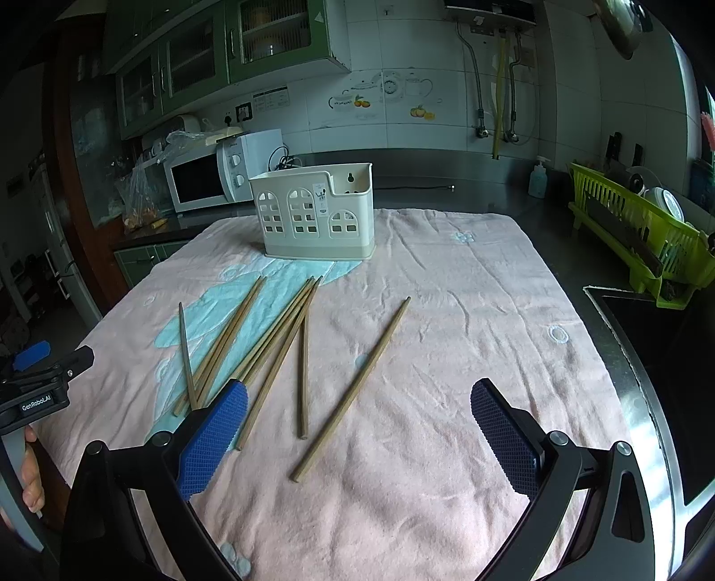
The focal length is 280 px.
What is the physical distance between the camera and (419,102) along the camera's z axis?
33.67 inches

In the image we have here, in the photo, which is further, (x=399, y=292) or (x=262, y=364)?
(x=399, y=292)

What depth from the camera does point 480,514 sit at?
0.133 m

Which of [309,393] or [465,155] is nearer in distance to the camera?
[309,393]

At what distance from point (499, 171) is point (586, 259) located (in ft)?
2.259

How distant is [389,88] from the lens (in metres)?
0.840

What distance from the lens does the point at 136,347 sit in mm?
294

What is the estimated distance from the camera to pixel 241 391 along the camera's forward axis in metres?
0.104

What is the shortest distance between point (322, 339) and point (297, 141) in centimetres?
108.0

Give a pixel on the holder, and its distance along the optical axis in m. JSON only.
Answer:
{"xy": [313, 215], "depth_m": 0.395}

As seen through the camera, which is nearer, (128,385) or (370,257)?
(128,385)

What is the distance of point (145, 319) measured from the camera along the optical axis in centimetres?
34.4

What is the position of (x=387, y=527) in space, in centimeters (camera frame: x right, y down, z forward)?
(2.1, 15.0, 13.8)

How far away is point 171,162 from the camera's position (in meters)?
0.808

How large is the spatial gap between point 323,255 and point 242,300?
5.75 inches

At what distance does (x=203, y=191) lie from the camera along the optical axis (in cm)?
87.8

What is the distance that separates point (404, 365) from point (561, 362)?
0.174m

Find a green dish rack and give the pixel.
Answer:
[639, 233]

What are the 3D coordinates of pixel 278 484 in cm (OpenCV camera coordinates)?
(-5.8, 13.5, 16.7)

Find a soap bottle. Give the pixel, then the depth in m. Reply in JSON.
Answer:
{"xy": [539, 179], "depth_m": 0.765}
